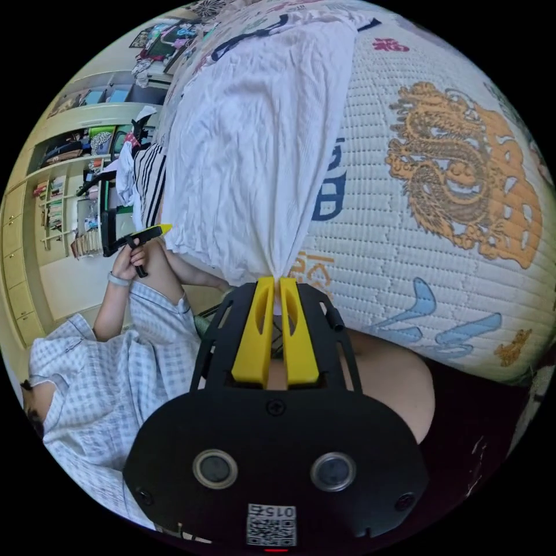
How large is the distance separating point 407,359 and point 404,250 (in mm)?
110

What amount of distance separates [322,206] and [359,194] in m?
0.035

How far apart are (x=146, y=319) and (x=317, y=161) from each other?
487 mm

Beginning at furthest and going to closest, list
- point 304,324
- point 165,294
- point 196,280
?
point 196,280
point 165,294
point 304,324

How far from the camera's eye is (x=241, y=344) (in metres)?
0.071

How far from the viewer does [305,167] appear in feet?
0.400

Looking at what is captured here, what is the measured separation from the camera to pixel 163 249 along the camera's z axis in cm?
44.6

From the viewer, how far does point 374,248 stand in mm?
120

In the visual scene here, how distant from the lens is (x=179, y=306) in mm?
423

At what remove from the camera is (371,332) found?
0.148 meters

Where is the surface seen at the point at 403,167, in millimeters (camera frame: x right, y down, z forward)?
(99, -90, 87)

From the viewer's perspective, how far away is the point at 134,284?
1.226 ft

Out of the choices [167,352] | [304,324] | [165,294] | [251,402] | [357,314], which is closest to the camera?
[251,402]

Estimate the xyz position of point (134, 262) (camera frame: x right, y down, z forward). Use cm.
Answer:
(-39.8, -5.6, 34.3)

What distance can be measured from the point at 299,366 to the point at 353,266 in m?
0.105

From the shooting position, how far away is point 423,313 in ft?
0.344

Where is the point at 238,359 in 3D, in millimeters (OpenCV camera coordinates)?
(-17, 33, 65)

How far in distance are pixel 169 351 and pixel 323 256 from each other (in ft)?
1.178

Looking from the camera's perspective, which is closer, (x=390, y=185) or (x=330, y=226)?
(x=390, y=185)

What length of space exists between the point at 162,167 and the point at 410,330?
2.129 feet

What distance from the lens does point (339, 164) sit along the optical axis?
117mm

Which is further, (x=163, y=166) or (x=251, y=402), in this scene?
(x=163, y=166)
